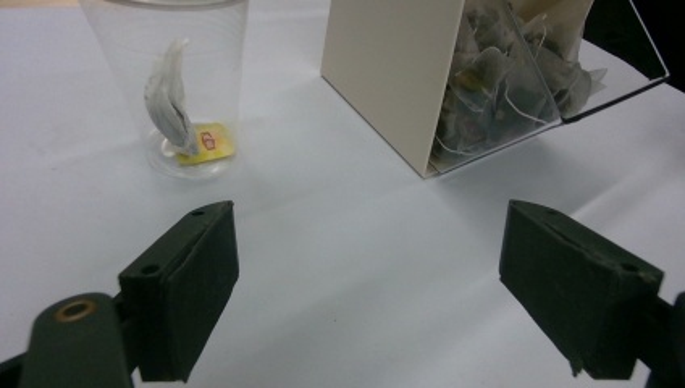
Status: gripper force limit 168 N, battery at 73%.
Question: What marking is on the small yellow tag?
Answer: It has a small red design printed on it.

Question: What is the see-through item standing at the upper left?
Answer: A clear plastic cup

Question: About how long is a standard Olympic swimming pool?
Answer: A standard Olympic swimming pool is 50 metres long.

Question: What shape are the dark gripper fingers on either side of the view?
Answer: They are blocky, with flat faces and angled edges.

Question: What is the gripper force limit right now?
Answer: The gripper force limit is 168 N.

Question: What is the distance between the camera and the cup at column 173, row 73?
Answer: 14.1 cm

